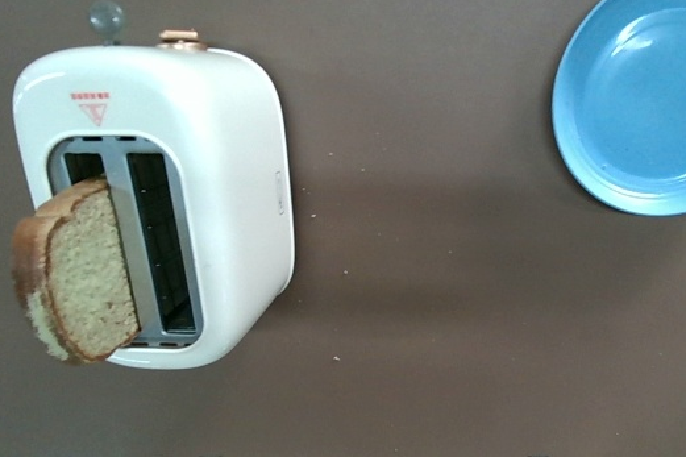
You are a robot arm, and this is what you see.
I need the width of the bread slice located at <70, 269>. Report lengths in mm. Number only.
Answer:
72
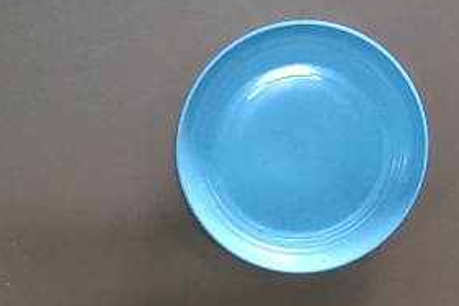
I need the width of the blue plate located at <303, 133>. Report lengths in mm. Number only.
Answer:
197
